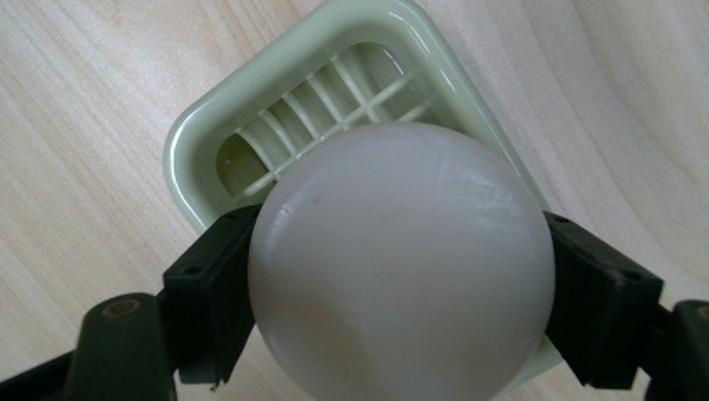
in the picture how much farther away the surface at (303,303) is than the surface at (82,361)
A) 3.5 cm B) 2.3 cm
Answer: B) 2.3 cm
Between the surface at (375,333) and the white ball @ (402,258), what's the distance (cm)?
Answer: 1.7 cm
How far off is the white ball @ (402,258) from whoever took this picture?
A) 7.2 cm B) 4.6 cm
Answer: A) 7.2 cm
